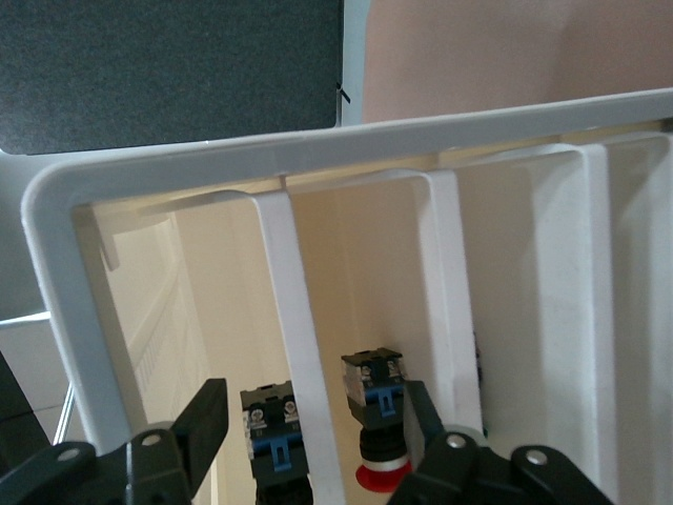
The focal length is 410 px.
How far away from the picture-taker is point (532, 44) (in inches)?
11.83

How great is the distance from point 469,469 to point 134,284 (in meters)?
0.17

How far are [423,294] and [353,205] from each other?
0.262 feet

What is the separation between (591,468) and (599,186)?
0.14m

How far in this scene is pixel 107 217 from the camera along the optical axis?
13.9cm

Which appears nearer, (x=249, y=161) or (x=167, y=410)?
(x=249, y=161)

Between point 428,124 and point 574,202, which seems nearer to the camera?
point 428,124

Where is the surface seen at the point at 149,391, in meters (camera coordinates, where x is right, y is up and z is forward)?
(-0.089, -0.063, 0.191)

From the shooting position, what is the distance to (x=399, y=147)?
0.14m

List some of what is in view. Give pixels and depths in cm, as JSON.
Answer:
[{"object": "button", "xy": [378, 421], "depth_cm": 23.6}]

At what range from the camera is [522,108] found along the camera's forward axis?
15.8cm

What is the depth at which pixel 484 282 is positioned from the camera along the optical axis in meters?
0.26

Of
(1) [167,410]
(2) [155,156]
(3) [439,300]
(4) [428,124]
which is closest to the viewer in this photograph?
(2) [155,156]

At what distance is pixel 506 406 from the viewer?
0.26 m

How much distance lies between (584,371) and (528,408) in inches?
2.33

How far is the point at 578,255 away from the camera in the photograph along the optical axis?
18.1 centimetres

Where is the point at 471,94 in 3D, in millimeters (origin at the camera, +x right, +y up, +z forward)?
(121, 150, 373)

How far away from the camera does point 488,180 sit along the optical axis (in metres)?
0.23
